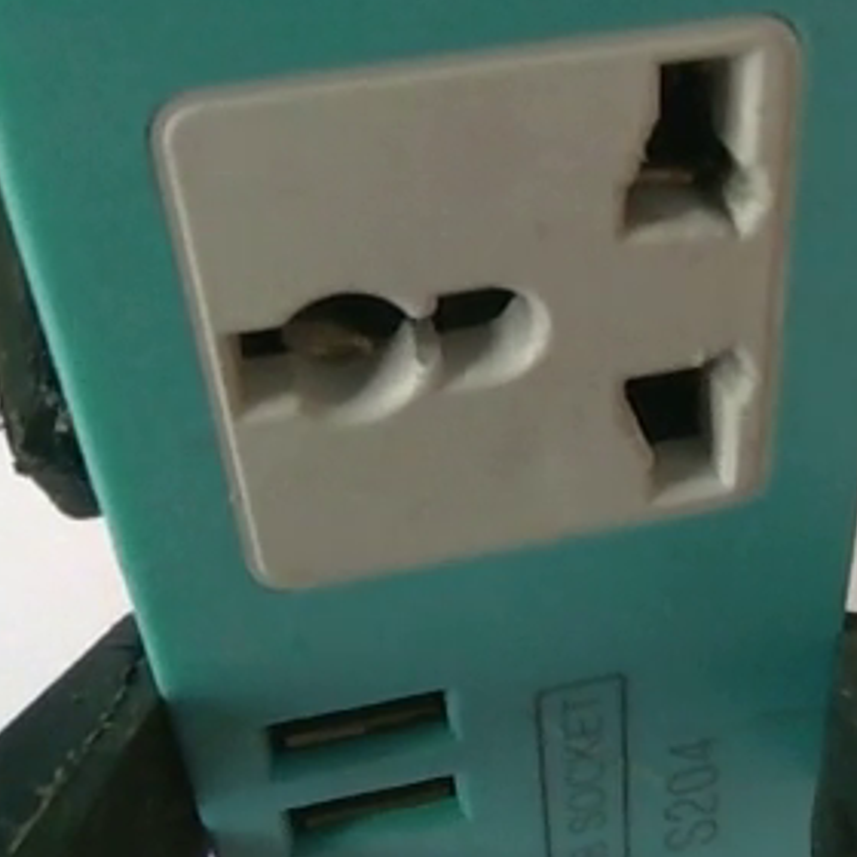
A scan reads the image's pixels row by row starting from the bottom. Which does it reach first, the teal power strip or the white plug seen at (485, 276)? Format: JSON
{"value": "the teal power strip"}
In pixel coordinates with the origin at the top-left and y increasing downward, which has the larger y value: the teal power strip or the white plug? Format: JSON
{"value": "the teal power strip"}
